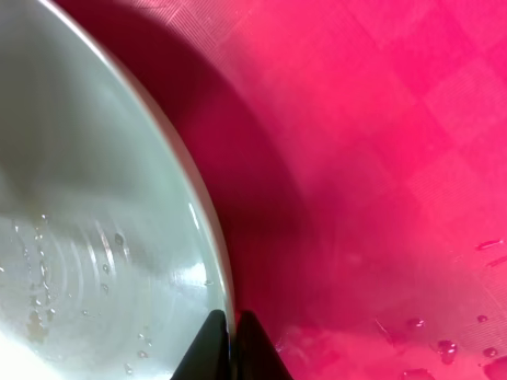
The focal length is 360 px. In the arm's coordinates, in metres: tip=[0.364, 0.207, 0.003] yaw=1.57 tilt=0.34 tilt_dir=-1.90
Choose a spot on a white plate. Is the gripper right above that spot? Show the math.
White plate: at (66, 170)
Going straight down, the gripper lands at: (242, 305)
Offset right in the image ≈ -0.055 m
Offset up in the image ≈ 0.037 m
Image right, in the arm's axes = (cos(yaw), sin(yaw)) = (cos(1.57), sin(1.57)) = (0.001, 1.000)
Image up, in the arm's axes = (-sin(yaw), cos(yaw)) = (-1.000, 0.001)
Move = offset right · image right + offset up · image up = -0.055 · (0.001, 1.000) + 0.037 · (-1.000, 0.001) = (-0.037, -0.055) m
Goal = tip + move = (0.364, 0.207) + (-0.037, -0.055) = (0.327, 0.152) m
Length of the move = √((-0.037)² + (-0.055)²) = 0.066 m
Lined up (within 0.02 m)? 0.066 ≥ 0.02, so no
